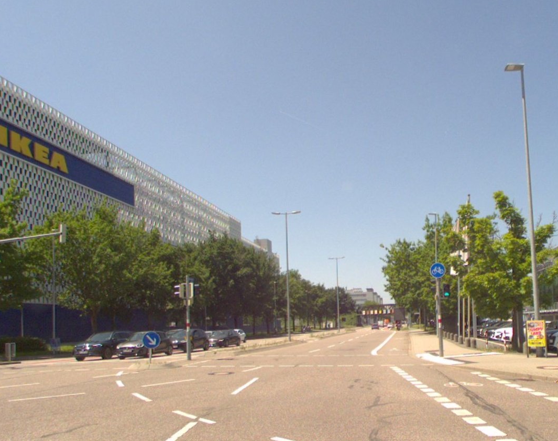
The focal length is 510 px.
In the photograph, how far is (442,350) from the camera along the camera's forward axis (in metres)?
23.3

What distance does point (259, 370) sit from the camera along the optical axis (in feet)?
52.4

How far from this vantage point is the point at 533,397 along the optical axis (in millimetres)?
8559

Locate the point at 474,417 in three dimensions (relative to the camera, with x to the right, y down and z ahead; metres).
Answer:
(2.90, 2.85, 6.87)

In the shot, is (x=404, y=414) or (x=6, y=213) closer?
(x=404, y=414)

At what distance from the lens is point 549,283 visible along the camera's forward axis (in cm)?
1818

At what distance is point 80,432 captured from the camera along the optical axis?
23.5 ft

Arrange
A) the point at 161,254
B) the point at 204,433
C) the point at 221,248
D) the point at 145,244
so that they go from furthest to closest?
the point at 221,248
the point at 161,254
the point at 145,244
the point at 204,433

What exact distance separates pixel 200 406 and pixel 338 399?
2555mm

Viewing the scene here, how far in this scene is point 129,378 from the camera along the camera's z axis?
47.9ft

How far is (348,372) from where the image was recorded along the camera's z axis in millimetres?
14513

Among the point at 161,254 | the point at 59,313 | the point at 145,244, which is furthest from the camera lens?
the point at 59,313

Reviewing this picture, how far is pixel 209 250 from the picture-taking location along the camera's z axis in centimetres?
7559

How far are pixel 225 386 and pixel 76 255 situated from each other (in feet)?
127

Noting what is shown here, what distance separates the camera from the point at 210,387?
38.6 feet

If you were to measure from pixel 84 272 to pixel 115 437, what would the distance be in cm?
4293

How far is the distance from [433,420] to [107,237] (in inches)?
1723

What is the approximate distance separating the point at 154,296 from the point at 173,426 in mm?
48951

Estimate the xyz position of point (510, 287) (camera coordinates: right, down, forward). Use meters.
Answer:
(8.90, 2.48, 18.43)

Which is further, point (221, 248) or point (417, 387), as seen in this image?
point (221, 248)

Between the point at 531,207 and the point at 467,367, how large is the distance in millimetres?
6158

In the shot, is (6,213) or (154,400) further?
(6,213)

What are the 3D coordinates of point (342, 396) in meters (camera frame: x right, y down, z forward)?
(1.28, 3.45, 9.65)
